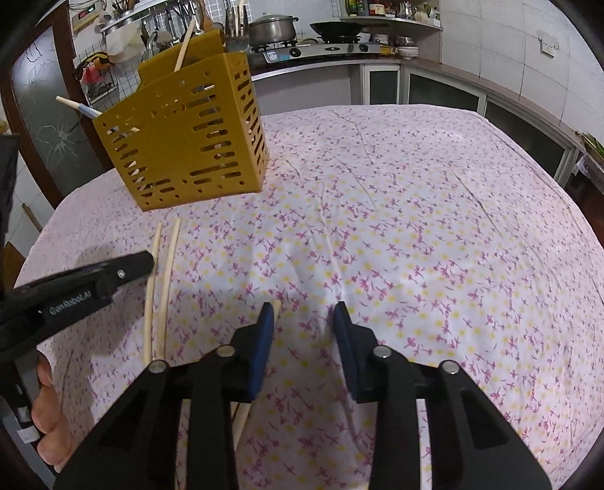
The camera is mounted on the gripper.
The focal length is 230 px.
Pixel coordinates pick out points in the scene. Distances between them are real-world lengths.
> Measure how far pixel (304, 96) and pixel (226, 375) are from each other. Round it. Spell it out.
one hundred sixteen centimetres
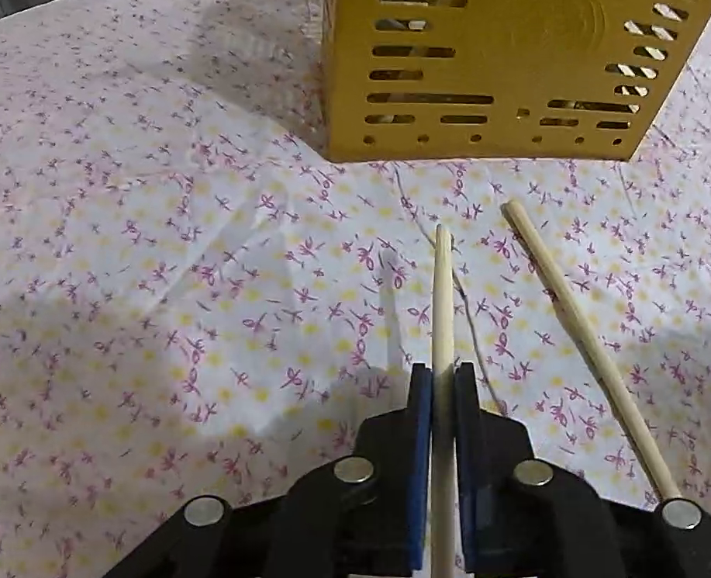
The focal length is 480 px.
> Measure how far pixel (166, 275) and pixel (508, 129) are from each other. Round it. Spell it out.
fifteen centimetres
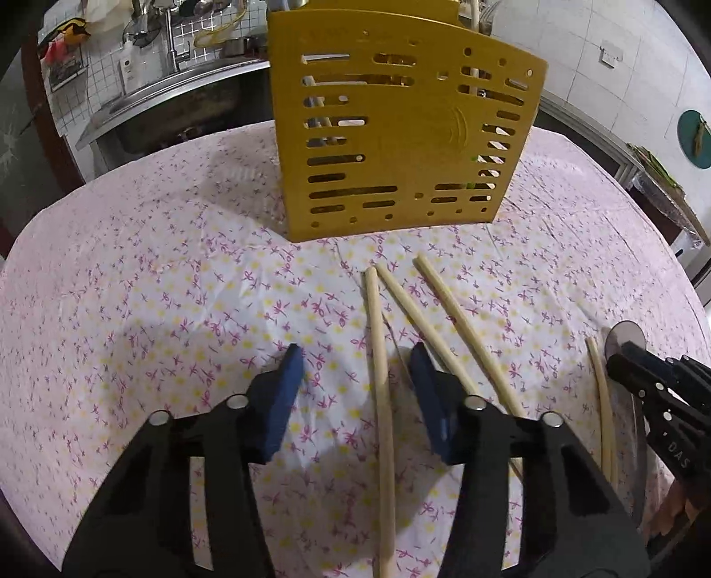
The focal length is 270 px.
> Measure how far pixel (481, 215) and pixel (516, 151) are from each other. Round it. Spell it out.
six centimetres
